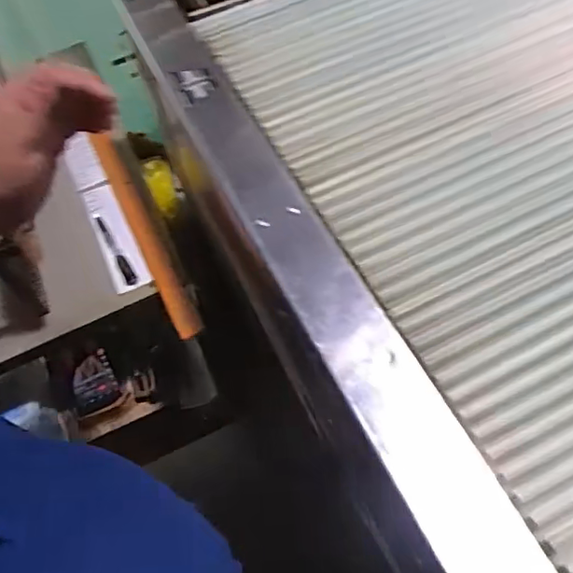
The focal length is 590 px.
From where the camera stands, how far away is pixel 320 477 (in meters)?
1.351

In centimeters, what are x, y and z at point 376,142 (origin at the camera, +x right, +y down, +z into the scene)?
(8.6, -13.8, 56.2)

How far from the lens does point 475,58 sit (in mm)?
618

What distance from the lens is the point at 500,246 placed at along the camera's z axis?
0.485m

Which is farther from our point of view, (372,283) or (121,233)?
(121,233)

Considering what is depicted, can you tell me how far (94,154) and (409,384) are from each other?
723mm

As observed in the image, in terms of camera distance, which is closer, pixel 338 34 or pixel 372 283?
pixel 372 283

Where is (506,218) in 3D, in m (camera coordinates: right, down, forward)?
(0.187, -0.058, 0.500)

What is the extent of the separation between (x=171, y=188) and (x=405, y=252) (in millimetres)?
799

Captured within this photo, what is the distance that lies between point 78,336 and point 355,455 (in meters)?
0.666

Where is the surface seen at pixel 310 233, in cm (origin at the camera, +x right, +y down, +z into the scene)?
(2.1, -4.5, 50.7)

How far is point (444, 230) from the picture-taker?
0.500 m

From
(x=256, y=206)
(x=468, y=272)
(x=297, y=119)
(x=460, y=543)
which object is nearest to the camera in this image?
(x=460, y=543)

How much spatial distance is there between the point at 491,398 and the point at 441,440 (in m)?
0.053

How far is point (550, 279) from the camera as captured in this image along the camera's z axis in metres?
0.467

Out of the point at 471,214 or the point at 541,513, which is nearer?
the point at 541,513

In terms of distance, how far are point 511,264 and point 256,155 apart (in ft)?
0.842

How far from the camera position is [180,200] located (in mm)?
1195

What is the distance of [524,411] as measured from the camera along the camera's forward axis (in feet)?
1.364

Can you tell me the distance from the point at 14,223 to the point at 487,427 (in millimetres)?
383

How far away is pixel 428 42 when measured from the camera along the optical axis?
633 mm

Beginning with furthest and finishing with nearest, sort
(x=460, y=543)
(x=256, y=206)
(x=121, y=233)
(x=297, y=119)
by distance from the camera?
1. (x=121, y=233)
2. (x=297, y=119)
3. (x=256, y=206)
4. (x=460, y=543)

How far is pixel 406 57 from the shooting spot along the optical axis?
2.037 ft
